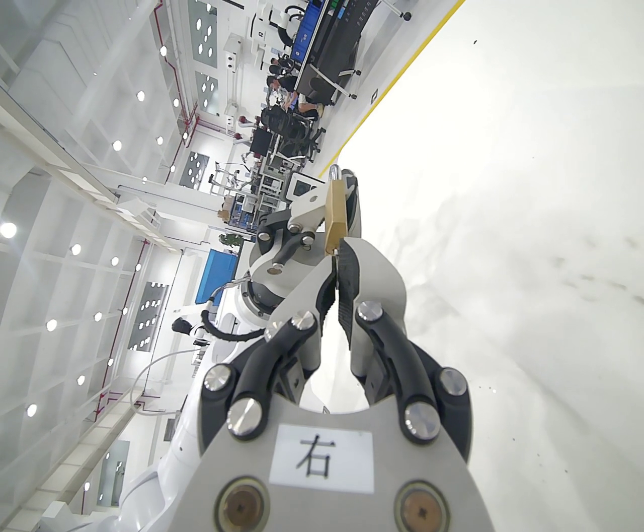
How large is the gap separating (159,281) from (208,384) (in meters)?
6.629

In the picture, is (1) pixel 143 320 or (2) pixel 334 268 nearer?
(2) pixel 334 268

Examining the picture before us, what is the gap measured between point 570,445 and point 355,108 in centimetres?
320.2

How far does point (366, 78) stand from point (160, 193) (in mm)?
3764

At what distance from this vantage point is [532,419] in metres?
0.150

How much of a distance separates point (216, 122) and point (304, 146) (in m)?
2.787

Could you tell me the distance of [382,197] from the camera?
0.395 metres

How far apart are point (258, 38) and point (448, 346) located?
4518mm

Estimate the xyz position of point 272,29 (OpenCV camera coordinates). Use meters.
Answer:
(-0.701, -3.002, 3.128)

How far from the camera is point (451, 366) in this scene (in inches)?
8.59

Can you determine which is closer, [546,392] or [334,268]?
[334,268]

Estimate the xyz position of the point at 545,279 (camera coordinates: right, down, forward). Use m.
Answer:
(0.154, 0.020, 0.162)

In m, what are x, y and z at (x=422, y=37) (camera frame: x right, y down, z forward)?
(0.723, -1.575, 1.700)

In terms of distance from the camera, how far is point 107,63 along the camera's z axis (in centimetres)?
288.3

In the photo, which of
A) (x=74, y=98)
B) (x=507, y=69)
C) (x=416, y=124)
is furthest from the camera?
(x=74, y=98)

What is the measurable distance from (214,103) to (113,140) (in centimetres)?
248.8

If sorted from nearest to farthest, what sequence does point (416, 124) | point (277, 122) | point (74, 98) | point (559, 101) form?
point (559, 101) → point (416, 124) → point (74, 98) → point (277, 122)

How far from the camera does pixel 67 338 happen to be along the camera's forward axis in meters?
3.699

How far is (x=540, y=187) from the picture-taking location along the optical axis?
17.6 cm

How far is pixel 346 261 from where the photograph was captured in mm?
113

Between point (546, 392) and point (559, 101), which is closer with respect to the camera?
point (546, 392)

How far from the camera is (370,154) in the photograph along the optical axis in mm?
471

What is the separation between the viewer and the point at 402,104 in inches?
15.69
